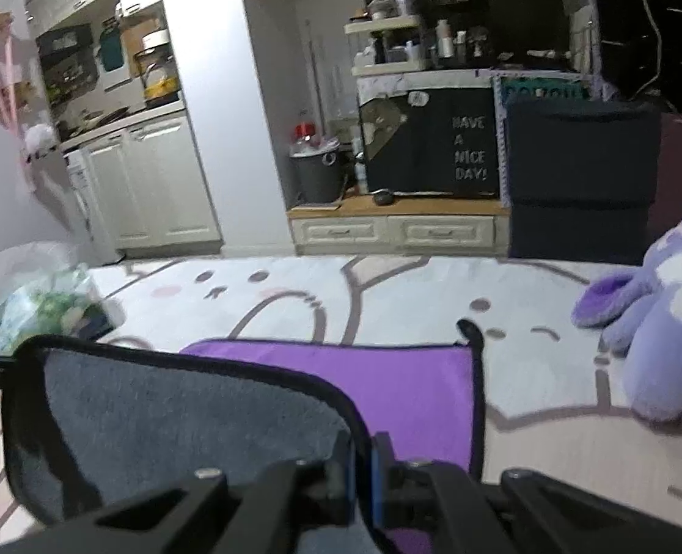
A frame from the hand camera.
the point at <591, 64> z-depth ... 1.47 meters
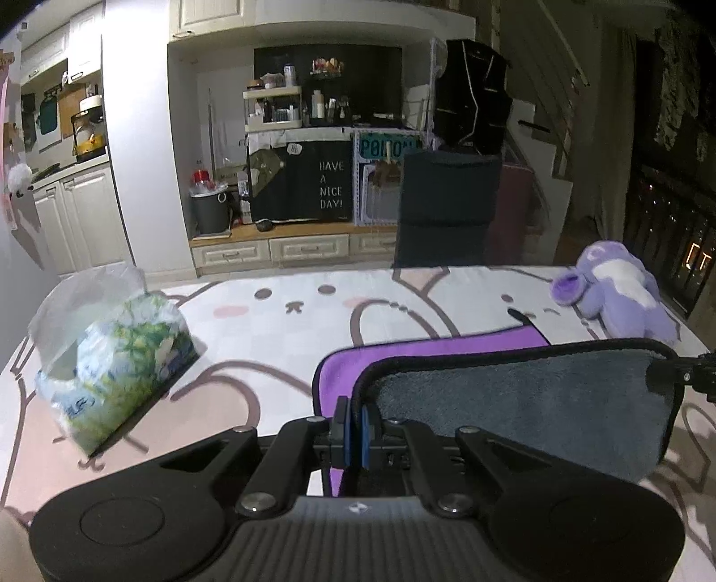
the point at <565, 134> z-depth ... 1.66 meters
